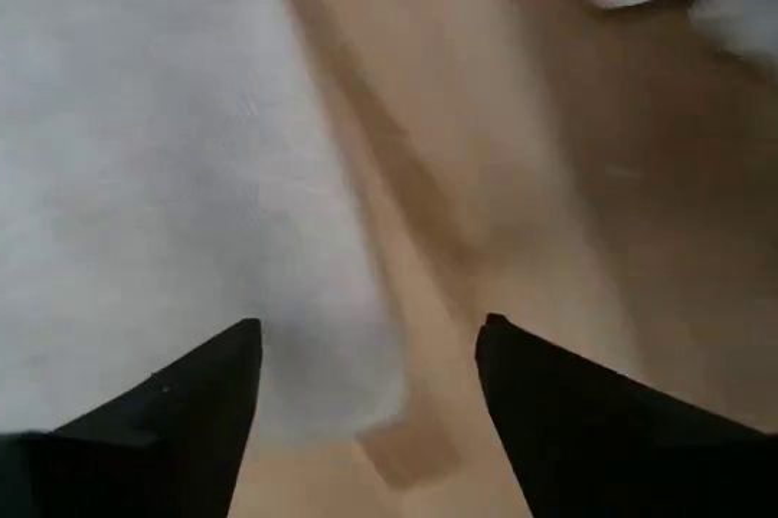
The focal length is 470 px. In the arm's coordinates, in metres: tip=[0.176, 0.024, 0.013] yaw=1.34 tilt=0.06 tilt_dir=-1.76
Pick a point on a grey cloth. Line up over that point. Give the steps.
Grey cloth: at (113, 207)
Going straight down, the gripper lands at: (369, 295)
Error right in the picture ≈ -0.070 m
Error up in the picture ≈ 0.025 m
Picture right, in the arm's axes = (cos(yaw), sin(yaw)) = (cos(1.34), sin(1.34)) = (0.229, 0.973)
Picture up, in the arm's axes = (-sin(yaw), cos(yaw)) = (-0.973, 0.229)
Move = error right × picture right + error up × picture up = -0.070 × (0.229, 0.973) + 0.025 × (-0.973, 0.229) = (-0.040, -0.062) m
Target = tip + move = (0.176, 0.024) + (-0.040, -0.062) = (0.136, -0.038) m
Length of the move = √((-0.040)² + (-0.062)²) = 0.074 m
Lined up already (within 0.02 m)? 0.074 ≥ 0.02, so no
